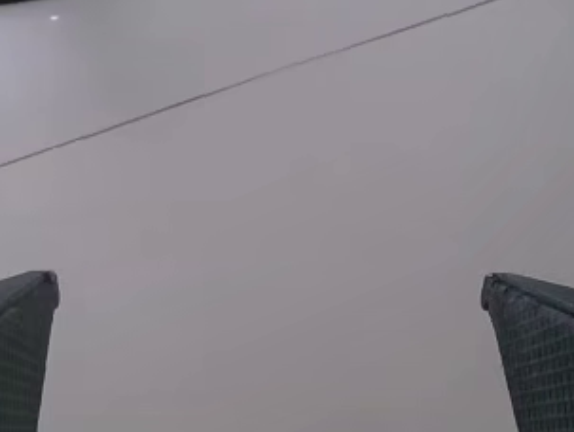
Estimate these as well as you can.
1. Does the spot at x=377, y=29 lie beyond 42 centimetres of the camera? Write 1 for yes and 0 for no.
0
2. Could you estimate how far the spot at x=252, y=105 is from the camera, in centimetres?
Approx. 22.0 centimetres
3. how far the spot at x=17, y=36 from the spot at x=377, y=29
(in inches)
Approx. 5.6 inches
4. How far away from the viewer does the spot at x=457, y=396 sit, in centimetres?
Approx. 12.6 centimetres
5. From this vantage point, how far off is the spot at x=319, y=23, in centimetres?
Approx. 25.8 centimetres
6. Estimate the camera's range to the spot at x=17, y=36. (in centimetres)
Approx. 29.1 centimetres
